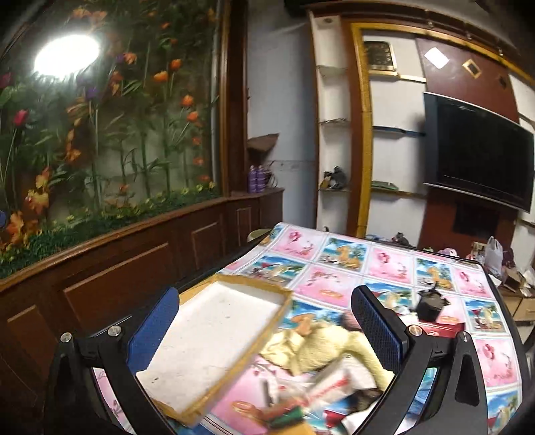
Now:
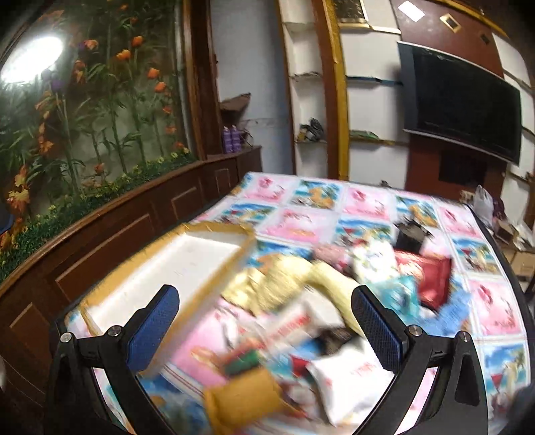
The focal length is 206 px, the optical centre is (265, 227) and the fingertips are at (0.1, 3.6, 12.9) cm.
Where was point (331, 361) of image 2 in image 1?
[361, 414]
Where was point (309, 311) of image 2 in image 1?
[349, 376]
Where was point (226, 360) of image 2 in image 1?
[271, 415]
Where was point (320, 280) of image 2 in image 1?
[358, 349]
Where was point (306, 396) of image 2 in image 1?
out of view
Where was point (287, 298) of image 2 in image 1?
[326, 363]
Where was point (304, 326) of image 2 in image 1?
[343, 388]
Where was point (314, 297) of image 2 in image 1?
[352, 364]
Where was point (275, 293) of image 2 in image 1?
[316, 358]
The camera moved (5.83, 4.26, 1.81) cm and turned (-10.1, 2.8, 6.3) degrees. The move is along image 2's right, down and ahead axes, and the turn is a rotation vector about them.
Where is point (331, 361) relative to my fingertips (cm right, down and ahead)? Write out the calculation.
In image 1: (361, 414)
Lens distortion: too large to triangulate
Depth ≈ 15.8 cm
Right of the camera ≈ 6.3 cm
Down from the camera ≈ 12.8 cm
From the fingertips = (right, down, depth) - fingertips = (6.3, 12.8, 15.8) - (0.1, 3.6, 12.9) = (6.2, 9.2, 2.9) cm
Between the fingers? no
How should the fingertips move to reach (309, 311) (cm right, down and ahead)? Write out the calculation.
In image 1: (349, 376)
Lens distortion: too large to triangulate
Depth ≈ 18.2 cm
Right of the camera ≈ 4.2 cm
Down from the camera ≈ 8.0 cm
From the fingertips = (right, down, depth) - fingertips = (4.2, 8.0, 18.2) - (0.1, 3.6, 12.9) = (4.1, 4.4, 5.3) cm
Between the fingers? no
